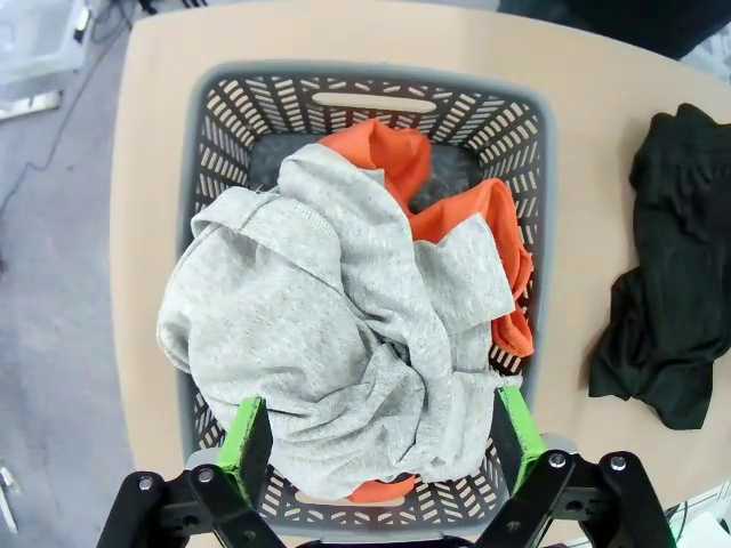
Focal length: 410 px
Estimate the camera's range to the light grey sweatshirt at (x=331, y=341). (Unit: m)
About 0.187 metres.

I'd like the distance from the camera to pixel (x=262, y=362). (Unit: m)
About 0.186 metres.

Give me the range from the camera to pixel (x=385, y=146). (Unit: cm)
About 26.3 centimetres.

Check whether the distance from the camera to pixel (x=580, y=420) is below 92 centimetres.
Yep.

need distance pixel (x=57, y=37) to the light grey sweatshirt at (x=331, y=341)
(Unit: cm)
About 169.5 centimetres.

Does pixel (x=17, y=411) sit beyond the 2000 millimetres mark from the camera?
Nope.

